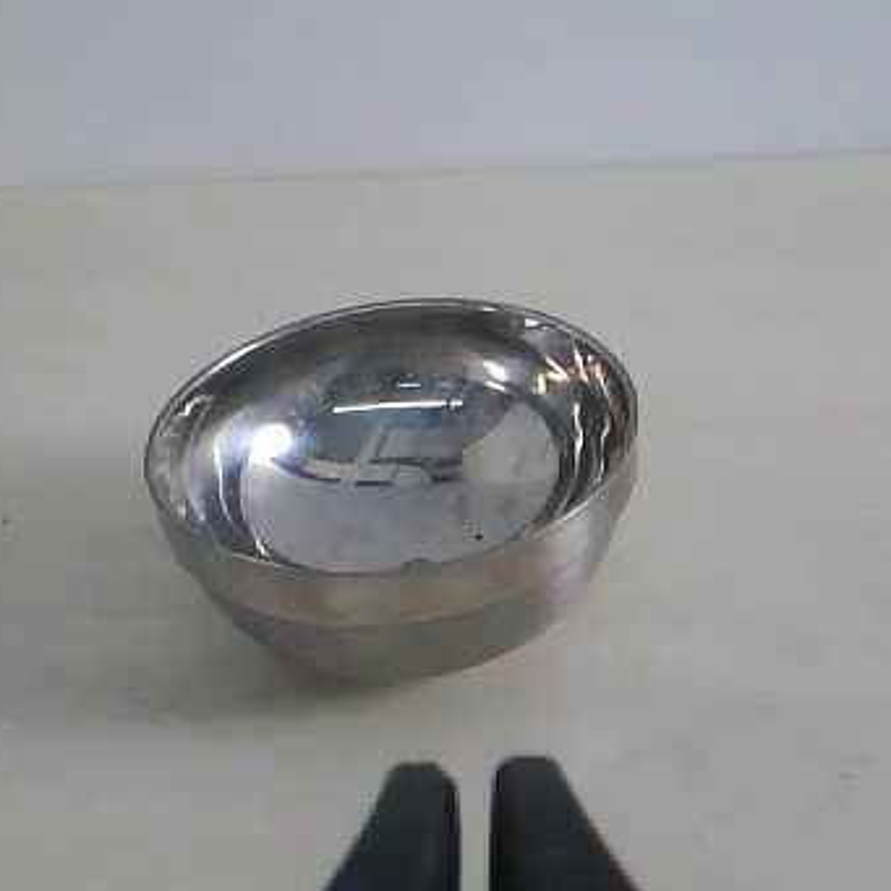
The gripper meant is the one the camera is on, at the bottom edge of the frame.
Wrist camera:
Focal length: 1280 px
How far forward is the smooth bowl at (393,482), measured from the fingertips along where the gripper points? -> About 0.273 meters.
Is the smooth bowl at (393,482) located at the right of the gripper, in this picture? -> No.
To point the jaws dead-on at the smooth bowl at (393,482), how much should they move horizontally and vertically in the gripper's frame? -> 0.023 meters left, 0.059 meters down.
